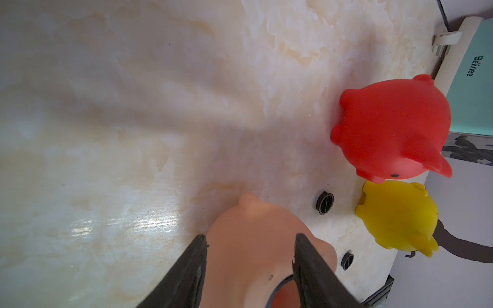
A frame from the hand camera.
What distance lies between the red piggy bank located at (391, 133) and the tips of the gripper?
a) 12.3 centimetres b) 18.5 centimetres
b

What's the horizontal offset of the yellow piggy bank located at (398, 211) from the tool tip in this view?
a) 25.1 centimetres to the left b) 25.1 centimetres to the right
b

How much does the wrist need to advance for the fingertips to be even with the yellow piggy bank located at (398, 211)?
a) 8.3 centimetres b) 15.1 centimetres
b

